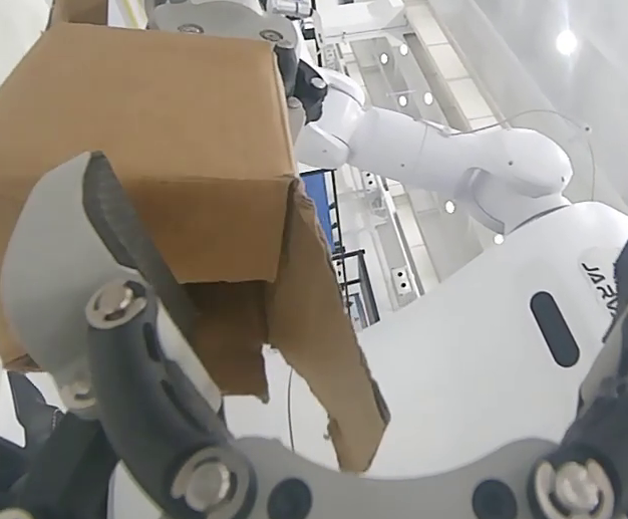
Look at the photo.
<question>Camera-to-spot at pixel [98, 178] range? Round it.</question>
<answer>0.1 metres.</answer>
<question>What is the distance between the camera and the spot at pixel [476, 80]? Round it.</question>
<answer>5.9 metres.</answer>
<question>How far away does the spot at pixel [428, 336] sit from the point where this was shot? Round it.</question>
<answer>0.5 metres.</answer>
